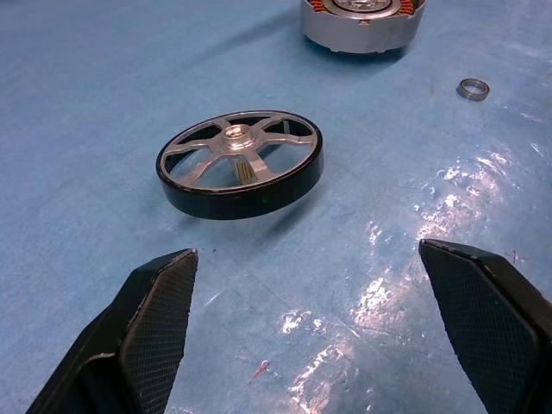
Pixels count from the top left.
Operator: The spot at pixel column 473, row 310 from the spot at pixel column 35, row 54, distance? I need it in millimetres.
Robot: 363
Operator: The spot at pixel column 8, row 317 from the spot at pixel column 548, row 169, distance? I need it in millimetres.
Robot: 279
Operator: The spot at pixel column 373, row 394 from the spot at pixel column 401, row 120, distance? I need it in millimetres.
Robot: 160
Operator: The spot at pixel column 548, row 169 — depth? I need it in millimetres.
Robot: 188
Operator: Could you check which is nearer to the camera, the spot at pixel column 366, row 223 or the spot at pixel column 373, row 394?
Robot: spot at pixel column 373, row 394
